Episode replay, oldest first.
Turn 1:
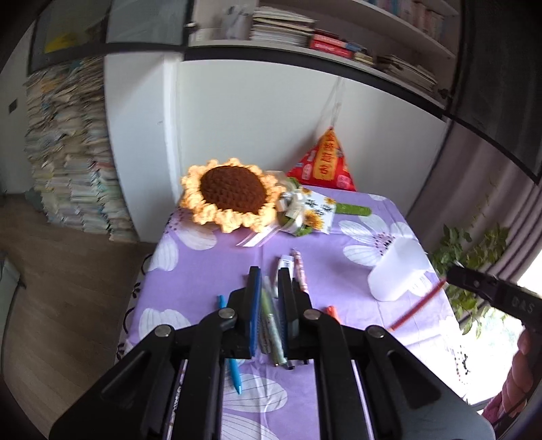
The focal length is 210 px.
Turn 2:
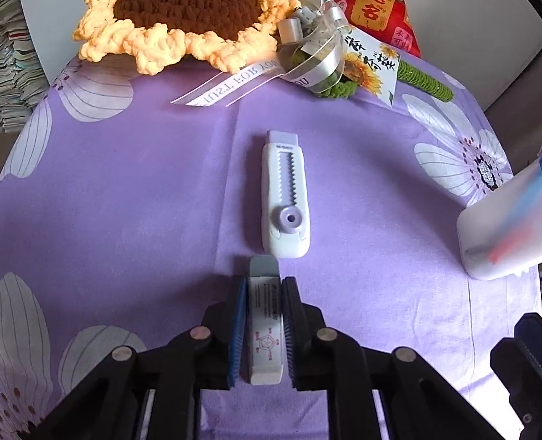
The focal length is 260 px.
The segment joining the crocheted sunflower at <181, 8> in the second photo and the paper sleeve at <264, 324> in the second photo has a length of two hundred seven millimetres.
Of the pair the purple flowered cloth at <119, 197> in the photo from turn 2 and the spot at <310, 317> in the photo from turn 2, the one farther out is the purple flowered cloth at <119, 197> in the photo from turn 2.
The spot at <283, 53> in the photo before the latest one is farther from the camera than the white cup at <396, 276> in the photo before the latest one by two hundred seven millimetres.
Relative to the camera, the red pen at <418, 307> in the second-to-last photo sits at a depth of one hundred fifty-nine millimetres.
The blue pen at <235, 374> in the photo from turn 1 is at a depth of one hundred ninety-four millimetres.
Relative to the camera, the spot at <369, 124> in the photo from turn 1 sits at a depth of six hundred fifteen millimetres.
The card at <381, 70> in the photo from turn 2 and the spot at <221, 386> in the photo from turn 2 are two hundred sixty-two millimetres apart.
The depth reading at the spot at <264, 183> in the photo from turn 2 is one hundred forty-one millimetres.
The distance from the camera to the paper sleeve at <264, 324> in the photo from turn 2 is one hundred ten millimetres.
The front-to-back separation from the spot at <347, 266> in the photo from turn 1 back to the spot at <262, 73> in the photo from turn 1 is one hundred forty-five millimetres.
